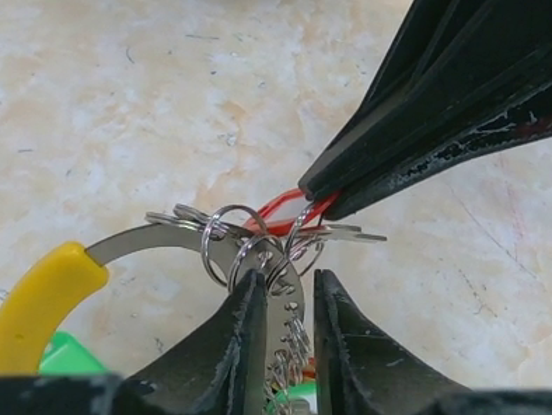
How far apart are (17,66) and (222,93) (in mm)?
132

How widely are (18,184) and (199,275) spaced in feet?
0.374

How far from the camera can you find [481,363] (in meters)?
0.275

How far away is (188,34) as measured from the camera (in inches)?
15.71

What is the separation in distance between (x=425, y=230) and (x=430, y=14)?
0.185 meters

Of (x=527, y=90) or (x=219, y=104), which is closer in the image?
(x=527, y=90)

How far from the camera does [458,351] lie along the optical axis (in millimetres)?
277

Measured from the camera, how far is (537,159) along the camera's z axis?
1.217ft

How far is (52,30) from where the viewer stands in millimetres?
382

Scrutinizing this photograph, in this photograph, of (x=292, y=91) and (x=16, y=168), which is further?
(x=292, y=91)

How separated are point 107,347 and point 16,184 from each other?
4.38 inches

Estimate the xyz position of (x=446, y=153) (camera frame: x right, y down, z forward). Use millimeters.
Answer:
(39, -12, 125)

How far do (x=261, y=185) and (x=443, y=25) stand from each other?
7.83 inches

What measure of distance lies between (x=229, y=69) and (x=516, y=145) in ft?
0.944

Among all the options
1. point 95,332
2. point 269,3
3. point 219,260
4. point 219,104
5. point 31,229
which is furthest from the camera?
point 269,3

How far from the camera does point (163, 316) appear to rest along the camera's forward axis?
26.7cm

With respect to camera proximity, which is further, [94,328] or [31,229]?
[31,229]

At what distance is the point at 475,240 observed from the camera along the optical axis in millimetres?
321

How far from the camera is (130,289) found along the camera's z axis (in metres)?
0.274

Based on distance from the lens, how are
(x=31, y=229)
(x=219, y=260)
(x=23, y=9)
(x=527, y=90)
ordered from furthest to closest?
(x=23, y=9)
(x=31, y=229)
(x=219, y=260)
(x=527, y=90)

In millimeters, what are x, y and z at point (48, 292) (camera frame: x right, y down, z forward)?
(-62, 23, 151)

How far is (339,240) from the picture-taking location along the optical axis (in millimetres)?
308

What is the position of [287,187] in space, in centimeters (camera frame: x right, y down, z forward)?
(0.7, -1.2, 32.6)
